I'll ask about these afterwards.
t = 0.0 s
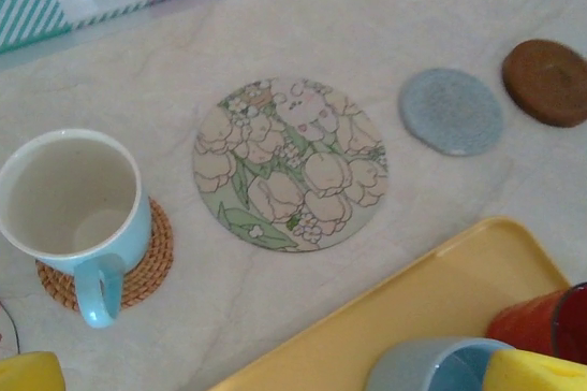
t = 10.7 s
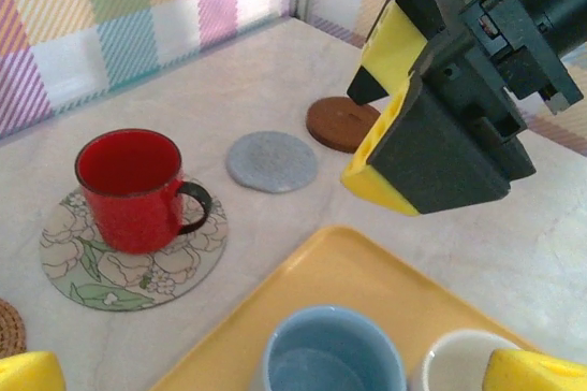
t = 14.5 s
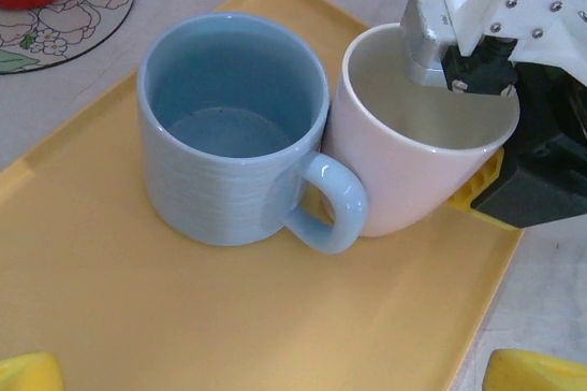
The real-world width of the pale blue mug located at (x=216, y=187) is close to 8.6 cm.
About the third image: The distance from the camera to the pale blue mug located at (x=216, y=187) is 19.4 cm.
